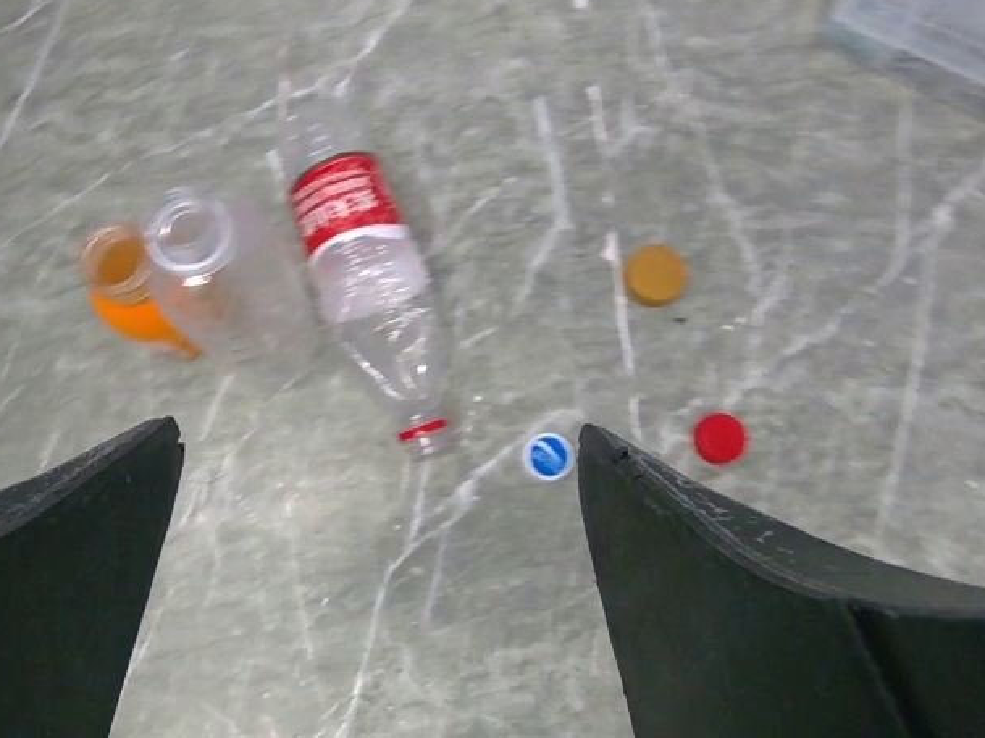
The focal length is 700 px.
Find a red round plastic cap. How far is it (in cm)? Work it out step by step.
Location: (719, 435)
Endpoints: (694, 445), (744, 432)
Size in pixels = sqrt((744 - 694)^2 + (445 - 432)^2) = 52 px
Real size ≈ 3.3 cm
Depth = focal length * real size / size in pixels = 700 * 3.3 / 52 = 44.4 cm
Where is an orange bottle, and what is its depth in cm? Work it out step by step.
Location: (115, 268)
Endpoints: (97, 231), (153, 343)
Size in pixels = sqrt((153 - 97)^2 + (343 - 231)^2) = 125 px
Real size ≈ 6.8 cm
Depth = focal length * real size / size in pixels = 700 * 6.8 / 125 = 38.1 cm
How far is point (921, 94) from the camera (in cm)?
49.5
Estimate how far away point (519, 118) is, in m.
0.491
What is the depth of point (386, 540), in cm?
43.2
